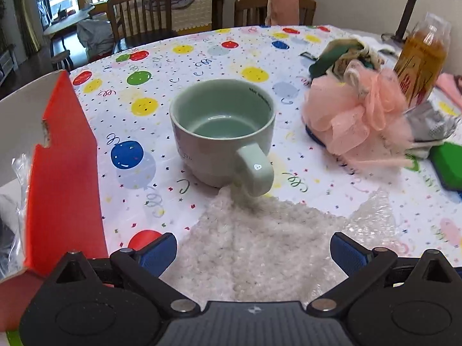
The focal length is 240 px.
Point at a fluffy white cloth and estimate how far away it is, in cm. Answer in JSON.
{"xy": [250, 249], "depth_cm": 18.8}
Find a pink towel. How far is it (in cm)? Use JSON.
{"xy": [284, 1], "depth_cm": 84.8}
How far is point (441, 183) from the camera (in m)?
0.247
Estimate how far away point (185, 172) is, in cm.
23.2
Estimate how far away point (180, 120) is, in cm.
19.3
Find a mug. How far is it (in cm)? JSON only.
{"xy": [223, 121], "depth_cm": 23.6}
